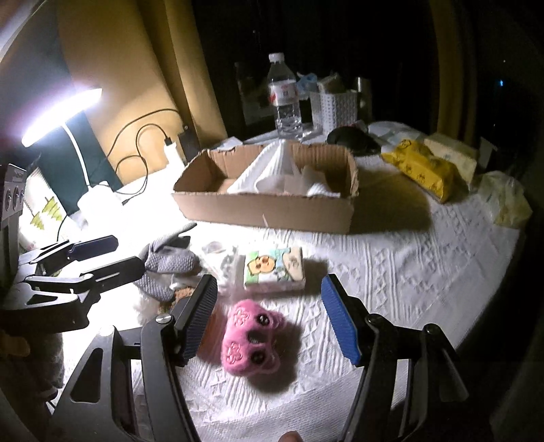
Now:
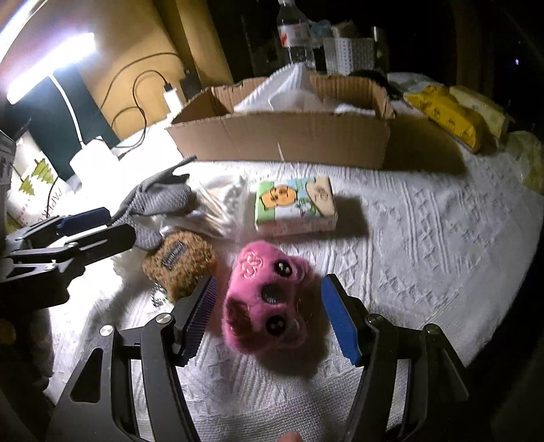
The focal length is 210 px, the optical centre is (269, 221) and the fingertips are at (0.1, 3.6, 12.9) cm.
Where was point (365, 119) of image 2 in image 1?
[332, 200]
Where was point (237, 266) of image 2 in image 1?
[231, 317]
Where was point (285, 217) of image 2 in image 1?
[265, 281]
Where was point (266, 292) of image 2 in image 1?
[251, 336]
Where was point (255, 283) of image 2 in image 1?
[244, 330]
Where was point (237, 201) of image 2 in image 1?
[230, 266]
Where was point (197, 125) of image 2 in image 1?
[196, 196]
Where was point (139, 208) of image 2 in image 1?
[153, 266]
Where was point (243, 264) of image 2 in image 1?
[235, 316]
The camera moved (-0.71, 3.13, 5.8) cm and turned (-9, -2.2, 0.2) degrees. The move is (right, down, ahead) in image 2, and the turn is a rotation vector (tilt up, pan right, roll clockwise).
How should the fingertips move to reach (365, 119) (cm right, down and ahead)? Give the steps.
Same point in image 1: (332, 200)
Lens distortion: too large to triangulate
Estimated depth: about 15.2 cm
Right of the camera: about 8.3 cm
Down from the camera: about -8.9 cm
Offset = (right, down, depth) - fingertips = (8.3, -8.9, 15.2) - (0.1, 3.6, 12.9) = (8.2, -12.5, 2.3) cm
Would closing now pinch that exact spot? no
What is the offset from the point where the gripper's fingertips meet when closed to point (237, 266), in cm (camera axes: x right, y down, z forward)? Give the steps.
Same point in image 1: (231, 317)
Lens distortion: too large to triangulate
Estimated depth: about 13.5 cm
Right of the camera = (x - centre x) * depth / focal length = (237 - 269) * 13.5 / 210 = -2.1 cm
Down from the camera = (y - centre y) * depth / focal length = (266 - 221) * 13.5 / 210 = 2.9 cm
Offset = (right, down, depth) - fingertips = (-2.1, 2.9, 13.5) - (0.1, 3.6, 12.9) = (-2.2, -0.7, 0.6) cm
Would closing now pinch that exact spot? maybe
